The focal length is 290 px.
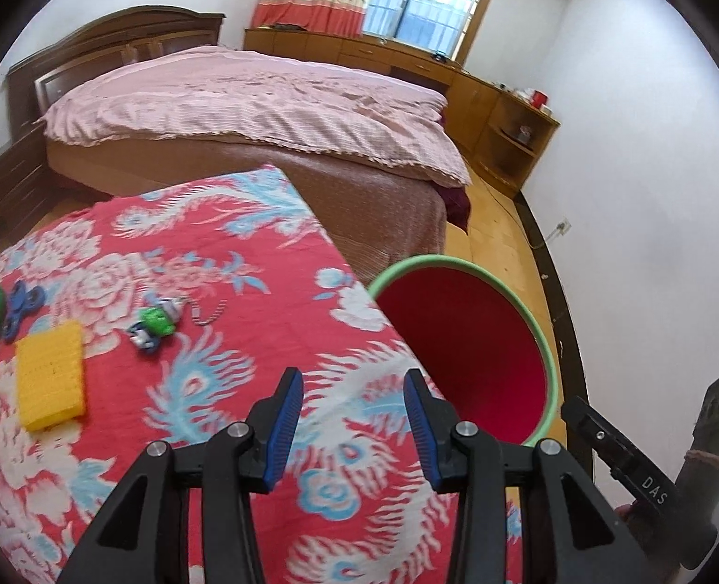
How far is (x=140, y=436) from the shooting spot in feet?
0.40

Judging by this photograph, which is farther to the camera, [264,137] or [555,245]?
[555,245]

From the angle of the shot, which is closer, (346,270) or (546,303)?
(346,270)

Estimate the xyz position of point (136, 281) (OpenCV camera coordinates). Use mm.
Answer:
(-189, -11, 190)

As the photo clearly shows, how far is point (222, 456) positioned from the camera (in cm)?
6.2

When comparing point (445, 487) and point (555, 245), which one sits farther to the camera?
point (555, 245)

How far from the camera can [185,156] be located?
0.62m

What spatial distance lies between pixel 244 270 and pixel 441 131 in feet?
2.24

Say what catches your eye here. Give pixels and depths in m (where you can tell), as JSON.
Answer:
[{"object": "yellow sponge", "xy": [50, 373]}, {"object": "red floral tablecloth", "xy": [249, 329], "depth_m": 0.194}, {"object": "pink-covered bed", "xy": [249, 109], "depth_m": 0.633}, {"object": "blue spinner", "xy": [22, 306]}, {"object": "chain", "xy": [156, 322]}]

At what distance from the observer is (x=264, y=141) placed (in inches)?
23.87

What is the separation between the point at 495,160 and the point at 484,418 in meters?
2.43

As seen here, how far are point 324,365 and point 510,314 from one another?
261 millimetres

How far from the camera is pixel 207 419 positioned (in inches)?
5.73

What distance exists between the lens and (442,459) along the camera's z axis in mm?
68

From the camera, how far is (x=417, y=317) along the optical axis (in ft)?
1.23

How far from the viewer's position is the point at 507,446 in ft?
0.23

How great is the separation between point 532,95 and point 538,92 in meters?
0.09

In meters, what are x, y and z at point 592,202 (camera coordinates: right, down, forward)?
(1.209, -0.478, 1.076)
